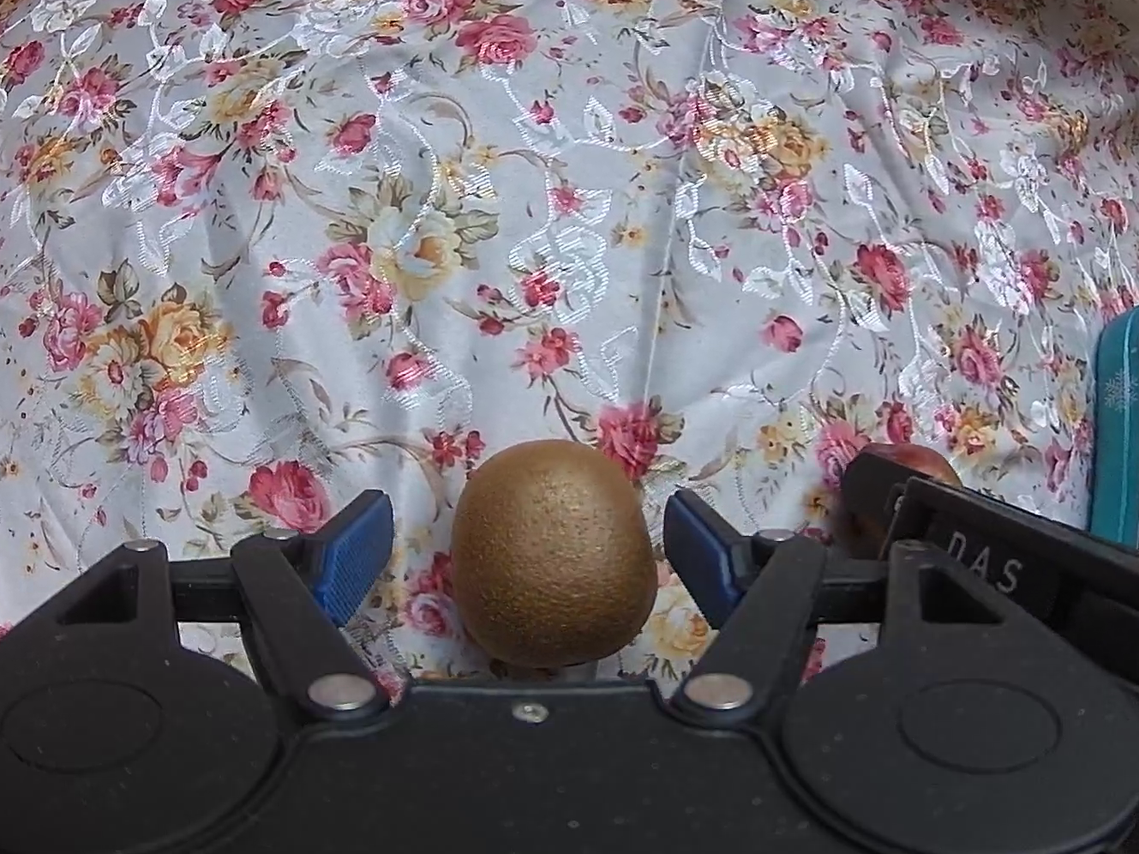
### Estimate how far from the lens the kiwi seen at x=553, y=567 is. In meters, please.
0.125 meters.

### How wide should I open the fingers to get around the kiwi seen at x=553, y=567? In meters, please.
0.043 meters.

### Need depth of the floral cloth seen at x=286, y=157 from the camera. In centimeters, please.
18.9 centimeters.

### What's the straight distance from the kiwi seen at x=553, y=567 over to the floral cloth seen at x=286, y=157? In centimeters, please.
14.9 centimeters.

